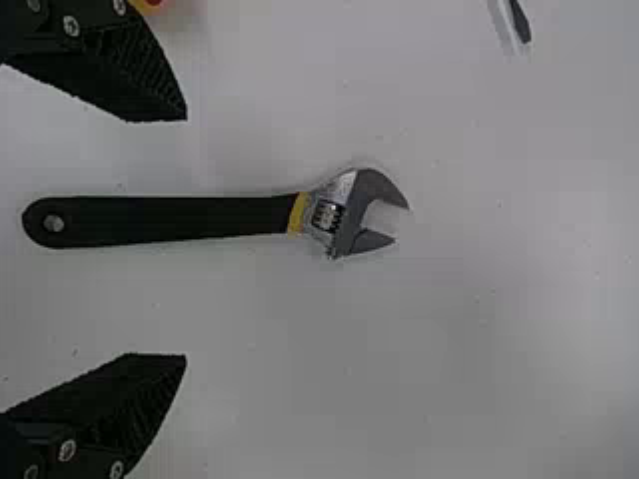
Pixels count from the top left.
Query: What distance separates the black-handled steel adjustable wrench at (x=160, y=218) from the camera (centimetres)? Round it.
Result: Depth: 22 centimetres.
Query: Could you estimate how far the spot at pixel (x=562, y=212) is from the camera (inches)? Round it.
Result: Roughly 11 inches from the viewpoint.
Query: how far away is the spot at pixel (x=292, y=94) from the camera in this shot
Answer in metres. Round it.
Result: Its depth is about 0.23 metres.
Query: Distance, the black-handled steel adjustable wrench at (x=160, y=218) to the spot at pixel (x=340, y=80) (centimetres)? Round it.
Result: Somewhere around 12 centimetres.
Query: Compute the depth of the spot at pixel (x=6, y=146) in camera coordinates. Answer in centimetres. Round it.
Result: The spot at pixel (x=6, y=146) sits about 21 centimetres away.
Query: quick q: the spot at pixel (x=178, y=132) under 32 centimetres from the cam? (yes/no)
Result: yes
